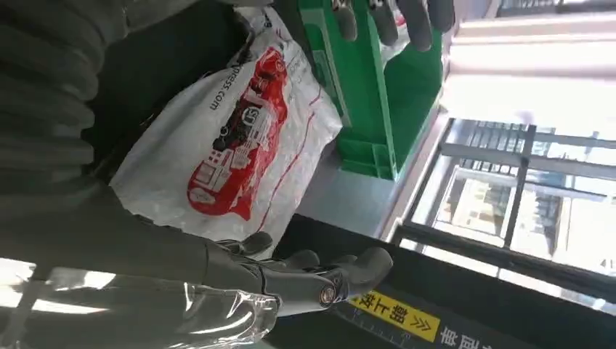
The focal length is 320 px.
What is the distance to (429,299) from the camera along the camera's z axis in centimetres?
31.1

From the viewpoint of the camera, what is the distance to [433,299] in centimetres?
31.0

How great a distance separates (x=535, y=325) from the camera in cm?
27.0

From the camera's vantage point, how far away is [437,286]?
31.6 centimetres

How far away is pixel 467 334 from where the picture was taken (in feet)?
0.923

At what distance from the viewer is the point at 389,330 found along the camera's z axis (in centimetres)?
30.5

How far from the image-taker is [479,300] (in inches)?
11.66

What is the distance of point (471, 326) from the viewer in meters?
0.285

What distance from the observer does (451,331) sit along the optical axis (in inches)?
11.30
